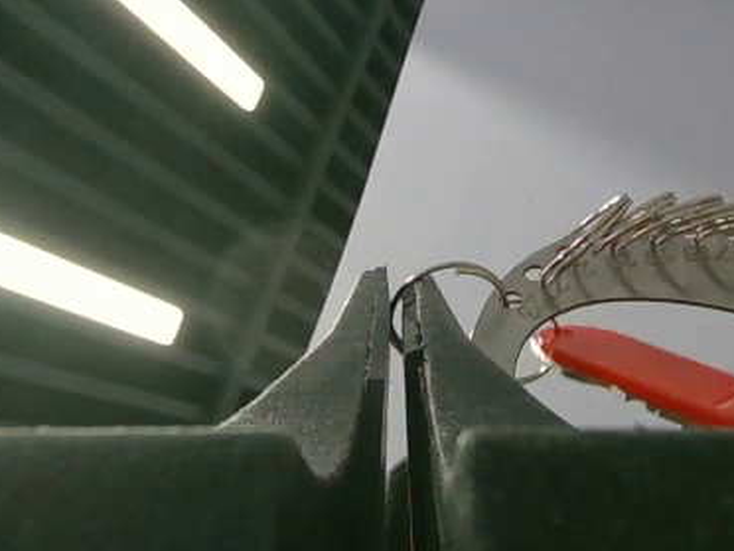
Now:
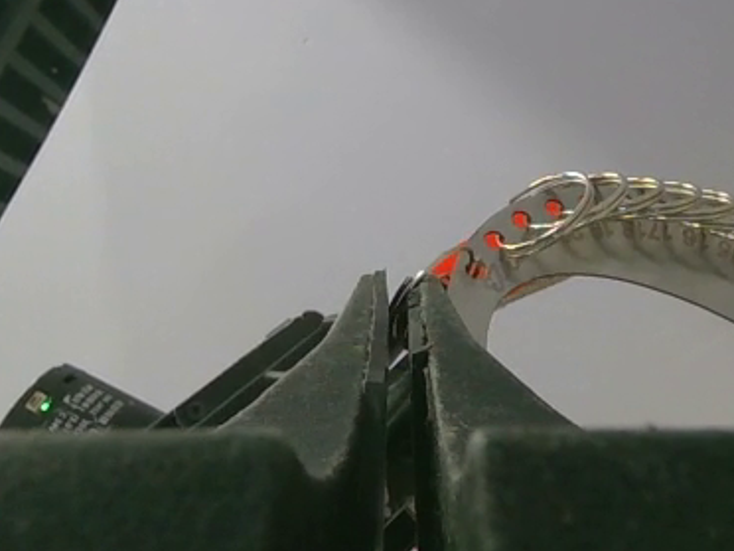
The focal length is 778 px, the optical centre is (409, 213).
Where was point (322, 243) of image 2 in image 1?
[577, 393]
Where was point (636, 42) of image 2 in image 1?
out of view
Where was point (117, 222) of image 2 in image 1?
hidden
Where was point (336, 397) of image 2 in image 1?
on the gripper
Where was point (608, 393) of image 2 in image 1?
out of view
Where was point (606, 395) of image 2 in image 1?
out of view
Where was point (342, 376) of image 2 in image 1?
on the gripper
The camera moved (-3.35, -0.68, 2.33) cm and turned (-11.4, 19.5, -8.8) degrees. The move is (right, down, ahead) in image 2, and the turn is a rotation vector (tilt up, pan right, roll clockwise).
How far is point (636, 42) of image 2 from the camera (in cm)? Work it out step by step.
Match in image 1: out of view, so can't triangulate
Estimated depth ≈ 82.4 cm
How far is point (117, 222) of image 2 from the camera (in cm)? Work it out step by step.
Match in image 1: hidden, so can't triangulate
Estimated depth ≈ 80.7 cm
